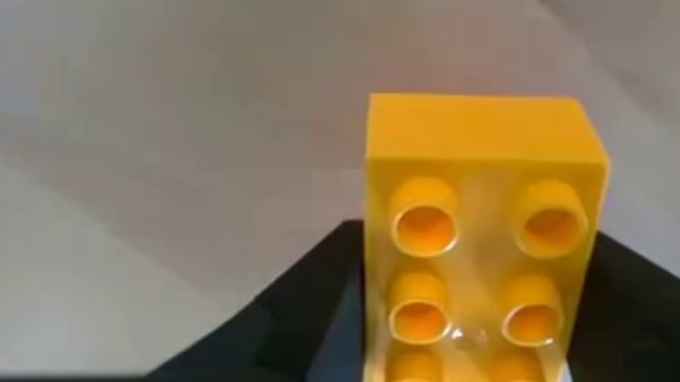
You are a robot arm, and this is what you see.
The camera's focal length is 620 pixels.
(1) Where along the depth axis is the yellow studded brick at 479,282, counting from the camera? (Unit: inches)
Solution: I'd estimate 3.5 inches.
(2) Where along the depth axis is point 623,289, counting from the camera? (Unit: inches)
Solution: I'd estimate 3.0 inches.
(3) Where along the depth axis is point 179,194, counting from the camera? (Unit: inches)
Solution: I'd estimate 5.4 inches.
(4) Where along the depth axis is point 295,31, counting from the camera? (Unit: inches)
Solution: I'd estimate 4.8 inches.
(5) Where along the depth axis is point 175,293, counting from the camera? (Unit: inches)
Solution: I'd estimate 5.9 inches.
